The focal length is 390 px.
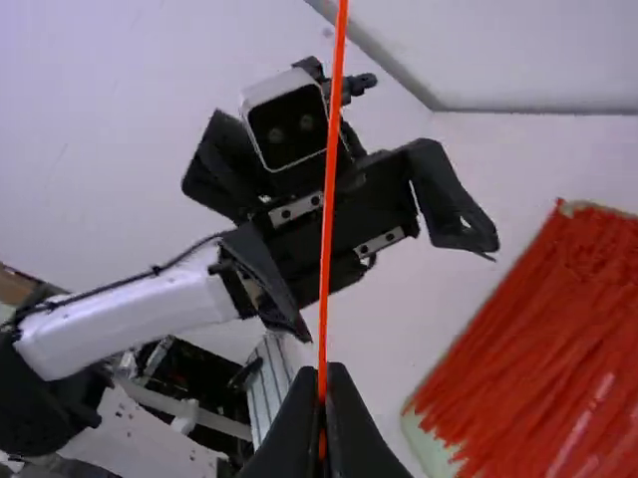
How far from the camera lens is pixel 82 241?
0.798 m

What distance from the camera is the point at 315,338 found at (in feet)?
2.756

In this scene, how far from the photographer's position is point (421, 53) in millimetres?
737

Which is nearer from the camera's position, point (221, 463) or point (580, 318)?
point (580, 318)

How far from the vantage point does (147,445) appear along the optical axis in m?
0.408

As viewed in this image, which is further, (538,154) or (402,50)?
(402,50)

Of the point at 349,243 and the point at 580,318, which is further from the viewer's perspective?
the point at 580,318

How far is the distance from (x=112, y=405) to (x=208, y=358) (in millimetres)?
1718

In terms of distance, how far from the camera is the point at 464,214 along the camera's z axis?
18.8 cm

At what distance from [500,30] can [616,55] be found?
0.148m

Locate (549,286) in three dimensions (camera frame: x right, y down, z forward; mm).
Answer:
(264, 49, 446)

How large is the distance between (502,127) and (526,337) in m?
0.397

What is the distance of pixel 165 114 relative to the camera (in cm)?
76.5

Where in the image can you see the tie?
[330,179]

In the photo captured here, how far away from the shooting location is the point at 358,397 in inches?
2.91

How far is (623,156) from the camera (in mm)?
467

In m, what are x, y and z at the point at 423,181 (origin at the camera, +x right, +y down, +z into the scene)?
(0.059, -0.035, 0.223)

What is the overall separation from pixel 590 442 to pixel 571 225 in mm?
241
